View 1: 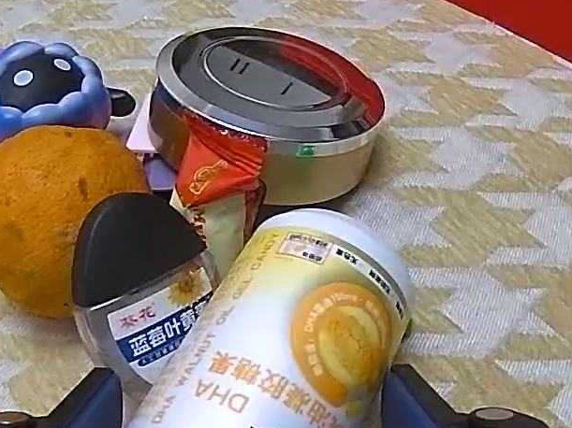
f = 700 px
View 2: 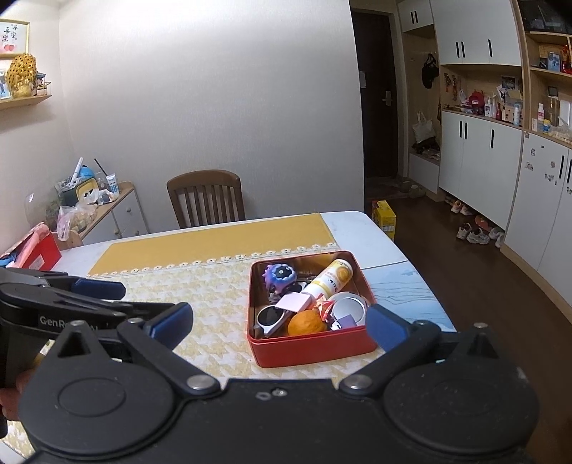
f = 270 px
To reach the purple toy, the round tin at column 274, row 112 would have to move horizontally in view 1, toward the left.
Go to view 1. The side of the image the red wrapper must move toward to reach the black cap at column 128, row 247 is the left.
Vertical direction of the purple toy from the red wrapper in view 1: up
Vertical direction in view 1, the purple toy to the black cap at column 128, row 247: down.
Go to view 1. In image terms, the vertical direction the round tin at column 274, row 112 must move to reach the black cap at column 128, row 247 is down.
